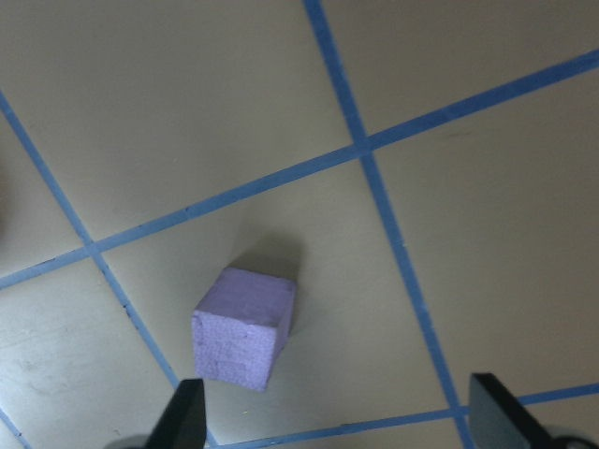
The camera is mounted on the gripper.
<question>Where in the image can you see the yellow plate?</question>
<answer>This image doesn't seem to have a yellow plate in it.</answer>
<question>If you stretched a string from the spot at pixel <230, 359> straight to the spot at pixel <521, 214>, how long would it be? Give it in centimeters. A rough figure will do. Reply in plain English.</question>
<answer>A string stretched from the spot at pixel <230, 359> to the spot at pixel <521, 214> would measure 22 cm.</answer>
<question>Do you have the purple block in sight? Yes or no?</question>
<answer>yes</answer>
